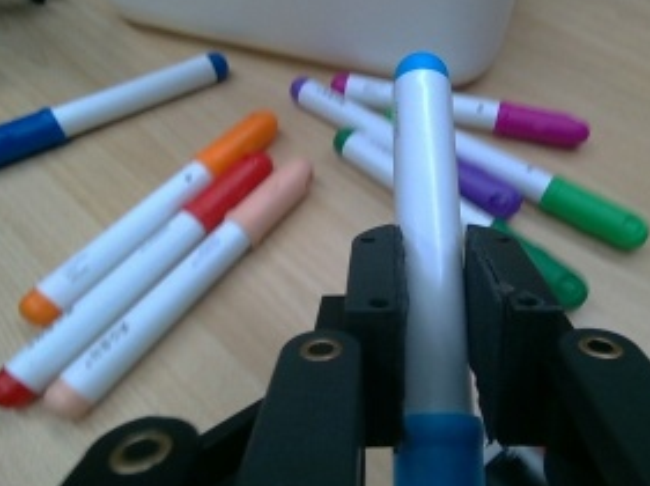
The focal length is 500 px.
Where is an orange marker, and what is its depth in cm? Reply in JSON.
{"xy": [58, 290], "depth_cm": 18.5}
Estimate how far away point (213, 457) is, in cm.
6.3
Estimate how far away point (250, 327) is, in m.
0.20
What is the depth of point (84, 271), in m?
0.19
